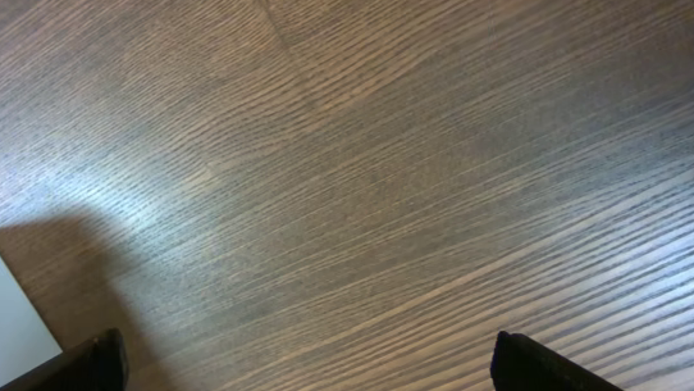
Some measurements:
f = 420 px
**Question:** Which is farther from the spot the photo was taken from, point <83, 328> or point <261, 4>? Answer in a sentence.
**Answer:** Point <83, 328> is farther.

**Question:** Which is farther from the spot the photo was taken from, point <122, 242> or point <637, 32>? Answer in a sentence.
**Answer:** Point <122, 242> is farther.

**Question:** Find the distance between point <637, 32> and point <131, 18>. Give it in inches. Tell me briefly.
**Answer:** Roughly 11.1 inches in a straight line.

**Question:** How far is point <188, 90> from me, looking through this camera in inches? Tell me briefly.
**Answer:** Depth: 9.6 inches.

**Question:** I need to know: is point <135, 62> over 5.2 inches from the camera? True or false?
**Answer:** True

